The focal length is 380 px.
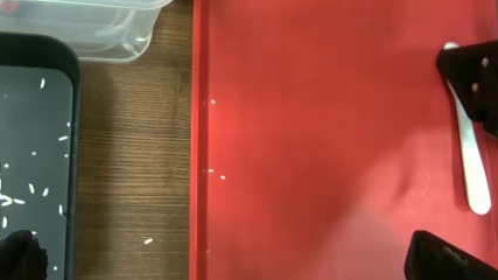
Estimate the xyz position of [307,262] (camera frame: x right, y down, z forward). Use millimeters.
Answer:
(45, 95, 303)

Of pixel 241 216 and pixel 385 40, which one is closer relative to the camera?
pixel 241 216

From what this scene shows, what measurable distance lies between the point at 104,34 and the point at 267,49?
0.131 m

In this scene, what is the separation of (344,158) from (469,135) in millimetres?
130

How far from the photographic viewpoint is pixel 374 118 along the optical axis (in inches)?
13.18

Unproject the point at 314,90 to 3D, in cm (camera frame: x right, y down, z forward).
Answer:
(5.4, -4.2, 31.9)

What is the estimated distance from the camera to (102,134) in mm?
265

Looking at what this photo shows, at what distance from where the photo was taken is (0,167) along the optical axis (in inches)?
9.46

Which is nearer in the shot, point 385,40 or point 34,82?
point 34,82

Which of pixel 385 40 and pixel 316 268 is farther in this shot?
pixel 385 40

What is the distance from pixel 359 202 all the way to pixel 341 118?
0.071 metres

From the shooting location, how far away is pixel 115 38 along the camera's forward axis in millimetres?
251

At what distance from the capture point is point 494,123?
0.286 metres

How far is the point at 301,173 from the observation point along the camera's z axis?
12.16 inches

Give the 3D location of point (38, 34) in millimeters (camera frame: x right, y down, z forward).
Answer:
(-127, -63, 216)

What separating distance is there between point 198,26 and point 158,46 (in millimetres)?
34

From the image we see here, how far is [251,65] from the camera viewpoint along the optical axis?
11.94 inches

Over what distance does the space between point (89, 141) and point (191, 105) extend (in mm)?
77

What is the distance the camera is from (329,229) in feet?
1.024

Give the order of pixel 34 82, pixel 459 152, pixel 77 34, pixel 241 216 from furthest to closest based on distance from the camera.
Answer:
pixel 459 152 > pixel 241 216 > pixel 34 82 > pixel 77 34

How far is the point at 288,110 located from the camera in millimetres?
310

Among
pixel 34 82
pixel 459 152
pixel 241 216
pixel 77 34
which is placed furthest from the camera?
pixel 459 152

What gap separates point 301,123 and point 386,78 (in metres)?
0.095
